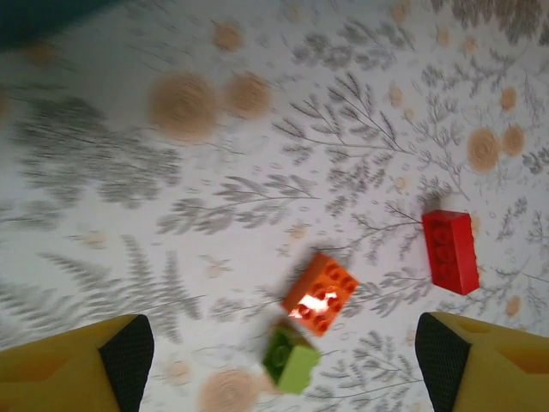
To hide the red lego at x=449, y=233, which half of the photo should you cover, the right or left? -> right
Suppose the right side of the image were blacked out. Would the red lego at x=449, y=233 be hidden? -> yes
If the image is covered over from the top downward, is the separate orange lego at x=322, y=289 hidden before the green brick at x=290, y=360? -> yes
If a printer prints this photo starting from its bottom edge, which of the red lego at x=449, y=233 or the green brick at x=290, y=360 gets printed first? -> the green brick
